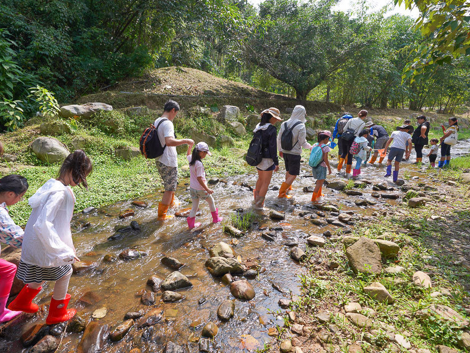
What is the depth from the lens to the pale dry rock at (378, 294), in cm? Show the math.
Edges: (370, 285), (392, 302)
Real size parallel to the image plane ≈ 32.2 cm
Size in pixels = √((392 - 370)² + (302 - 285)²) = 28 px
Focal length ≈ 250 px
Distance = focal length × real size / size in pixels = 250 × 32.2 / 28 = 287.5 cm
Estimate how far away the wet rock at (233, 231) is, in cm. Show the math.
Edges: (224, 226), (242, 235)
Real size parallel to the image plane ≈ 36.1 cm
Size in pixels = √((242 - 224)² + (235 - 226)²) = 20 px
Distance = focal length × real size / size in pixels = 250 × 36.1 / 20 = 451.2 cm
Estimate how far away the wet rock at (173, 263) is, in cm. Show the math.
Edges: (162, 258), (180, 267)
Real size parallel to the image plane ≈ 30.3 cm
Size in pixels = √((180 - 162)² + (267 - 258)²) = 20 px
Distance = focal length × real size / size in pixels = 250 × 30.3 / 20 = 378.8 cm
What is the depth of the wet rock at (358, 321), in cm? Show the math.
Edges: (345, 313), (371, 326)
Real size parallel to the image plane ≈ 28.6 cm
Size in pixels = √((371 - 345)² + (326 - 313)²) = 29 px
Distance = focal length × real size / size in pixels = 250 × 28.6 / 29 = 246.6 cm
